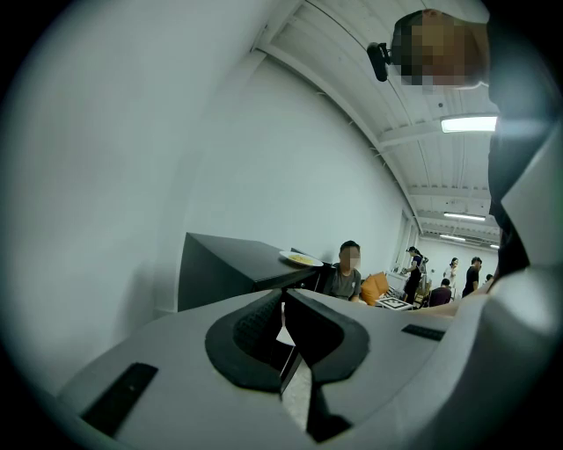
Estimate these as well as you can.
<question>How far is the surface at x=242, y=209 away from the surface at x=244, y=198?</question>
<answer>8.2 centimetres</answer>
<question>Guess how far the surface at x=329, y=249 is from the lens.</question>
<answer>140.5 centimetres</answer>
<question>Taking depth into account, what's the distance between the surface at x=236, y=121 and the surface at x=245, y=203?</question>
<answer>60.9 centimetres</answer>
